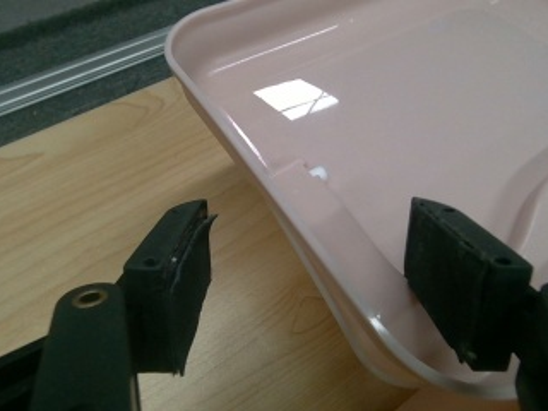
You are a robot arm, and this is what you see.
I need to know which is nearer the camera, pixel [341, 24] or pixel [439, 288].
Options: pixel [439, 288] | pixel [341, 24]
pixel [439, 288]
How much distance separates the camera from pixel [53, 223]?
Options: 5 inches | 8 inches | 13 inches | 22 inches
8 inches
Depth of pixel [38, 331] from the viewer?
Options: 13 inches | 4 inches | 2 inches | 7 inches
7 inches
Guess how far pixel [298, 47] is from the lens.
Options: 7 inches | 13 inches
7 inches
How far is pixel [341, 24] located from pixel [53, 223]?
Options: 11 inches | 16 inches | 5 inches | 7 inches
7 inches
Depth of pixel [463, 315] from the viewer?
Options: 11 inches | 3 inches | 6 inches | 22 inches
3 inches
